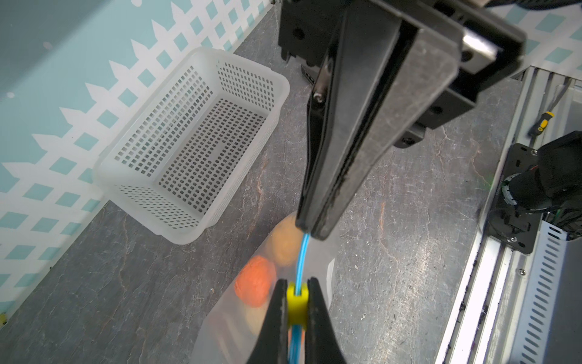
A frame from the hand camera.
Input: What's the camera's distance to the spot at pixel (224, 127)?
(1) 51 centimetres (2) 33 centimetres
Output: (1)
Input: What's the camera's distance to the spot at pixel (322, 58)?
(1) 11 centimetres (2) 15 centimetres
Output: (1)
Input: What's the camera's distance to the spot at pixel (310, 231)?
(1) 8 centimetres (2) 6 centimetres (3) 12 centimetres
Output: (1)
Input: What's the camera's distance to the spot at pixel (329, 207)?
(1) 8 centimetres (2) 14 centimetres (3) 5 centimetres
Output: (1)
Input: What's the camera's distance to the spot at pixel (311, 213)?
(1) 13 centimetres (2) 8 centimetres (3) 21 centimetres
Output: (2)
Input: What's the camera's distance to the spot at pixel (470, 181)?
(1) 82 centimetres (2) 41 centimetres
Output: (2)
